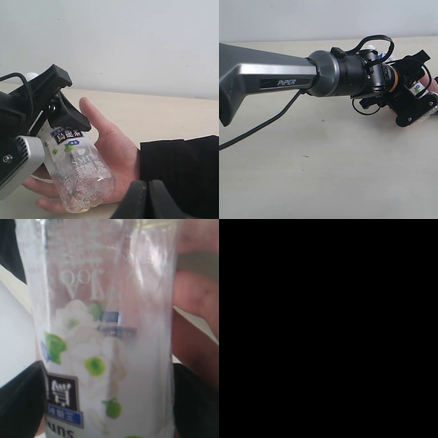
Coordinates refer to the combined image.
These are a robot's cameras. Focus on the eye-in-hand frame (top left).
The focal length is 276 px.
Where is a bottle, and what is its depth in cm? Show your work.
Position in the image: (79, 168)
Edge pixels: (50, 175), (97, 150)
Size in the image = sqrt((97 - 50)^2 + (175 - 150)^2) = 53 px
Physical size: about 5.0 cm
Distance from the camera = focal length * physical size / size in the image = 276 * 5.0 / 53 = 26.0 cm
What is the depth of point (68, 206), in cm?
25.1
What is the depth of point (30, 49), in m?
0.657
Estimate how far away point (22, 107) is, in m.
0.250
